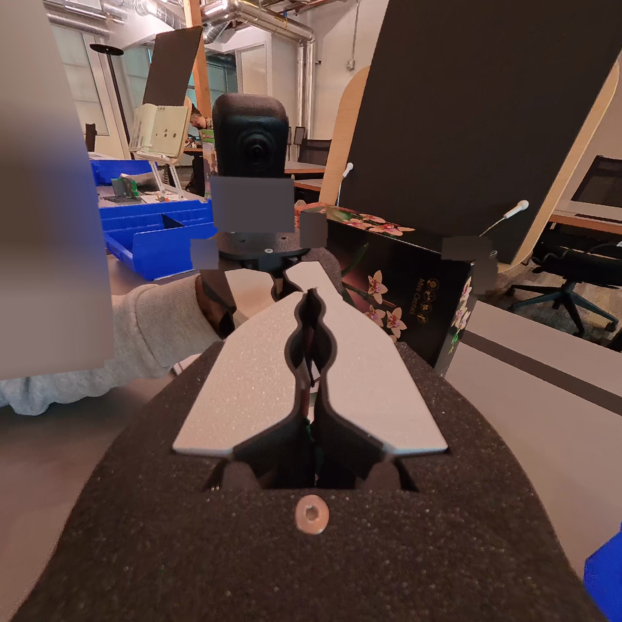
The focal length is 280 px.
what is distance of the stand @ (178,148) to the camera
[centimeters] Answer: 105.1
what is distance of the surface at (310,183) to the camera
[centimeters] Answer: 229.1
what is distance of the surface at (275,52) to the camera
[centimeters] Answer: 508.0
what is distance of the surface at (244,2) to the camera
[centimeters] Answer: 402.2
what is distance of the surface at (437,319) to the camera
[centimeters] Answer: 29.6
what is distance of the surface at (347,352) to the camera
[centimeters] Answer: 9.0
